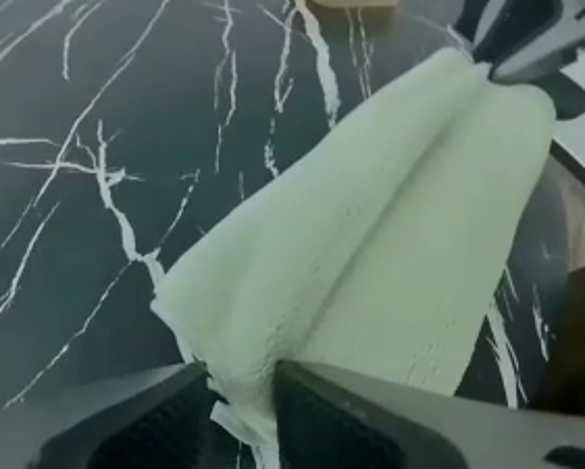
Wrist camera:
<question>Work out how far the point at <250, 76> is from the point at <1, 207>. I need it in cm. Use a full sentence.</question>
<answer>As the crow flies, the point at <250, 76> to the point at <1, 207> is 21.0 centimeters.</answer>
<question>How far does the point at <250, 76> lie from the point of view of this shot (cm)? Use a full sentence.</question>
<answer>The z-distance from the camera to the point at <250, 76> is 23.9 centimeters.</answer>
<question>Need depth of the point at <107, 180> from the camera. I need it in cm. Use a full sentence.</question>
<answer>The point at <107, 180> is at a depth of 16.7 centimeters.</answer>
